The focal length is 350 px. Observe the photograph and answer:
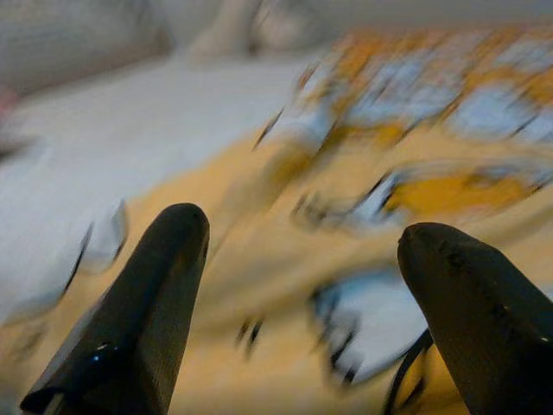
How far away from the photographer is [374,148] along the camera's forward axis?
1.381 feet

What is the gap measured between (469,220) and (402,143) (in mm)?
162

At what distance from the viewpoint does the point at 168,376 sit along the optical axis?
71 millimetres

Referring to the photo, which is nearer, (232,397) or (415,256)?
(415,256)

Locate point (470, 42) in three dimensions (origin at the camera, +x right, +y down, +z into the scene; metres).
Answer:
(0.472, -0.395, 0.843)

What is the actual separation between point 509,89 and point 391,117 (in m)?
0.205

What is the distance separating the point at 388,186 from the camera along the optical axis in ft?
1.151

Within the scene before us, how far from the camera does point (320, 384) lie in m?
0.226

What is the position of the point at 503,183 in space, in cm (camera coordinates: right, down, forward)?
(21.1, -2.0, 32.2)

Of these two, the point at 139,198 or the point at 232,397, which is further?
the point at 139,198

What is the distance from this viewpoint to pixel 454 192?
0.326 metres

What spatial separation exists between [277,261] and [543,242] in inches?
7.81

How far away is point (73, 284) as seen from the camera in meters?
0.356

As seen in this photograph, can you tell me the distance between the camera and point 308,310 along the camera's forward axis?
26.2 centimetres

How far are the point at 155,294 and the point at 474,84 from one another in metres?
0.666

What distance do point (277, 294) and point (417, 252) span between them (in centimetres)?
17.8

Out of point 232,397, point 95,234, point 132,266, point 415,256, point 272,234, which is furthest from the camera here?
point 95,234

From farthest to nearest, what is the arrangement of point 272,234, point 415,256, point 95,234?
1. point 95,234
2. point 272,234
3. point 415,256

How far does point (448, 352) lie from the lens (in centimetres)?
8.1

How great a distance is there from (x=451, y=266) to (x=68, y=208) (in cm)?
48.9

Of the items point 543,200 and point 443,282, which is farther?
point 543,200

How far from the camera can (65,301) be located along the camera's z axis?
0.344m

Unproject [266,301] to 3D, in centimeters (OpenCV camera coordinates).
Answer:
(-0.7, 7.1, 26.0)
